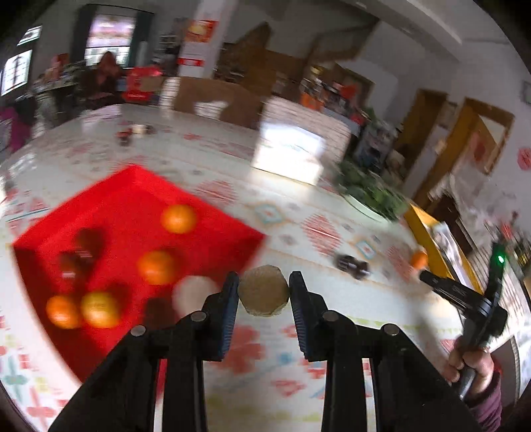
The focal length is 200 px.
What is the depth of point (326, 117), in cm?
80.9
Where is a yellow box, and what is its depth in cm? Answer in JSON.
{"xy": [417, 218], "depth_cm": 44.6}
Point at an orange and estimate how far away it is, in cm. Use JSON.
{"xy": [179, 219], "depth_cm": 21.5}
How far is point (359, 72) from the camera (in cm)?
325.6
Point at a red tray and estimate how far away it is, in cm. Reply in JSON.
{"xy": [124, 206], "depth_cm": 23.0}
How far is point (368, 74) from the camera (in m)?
3.221
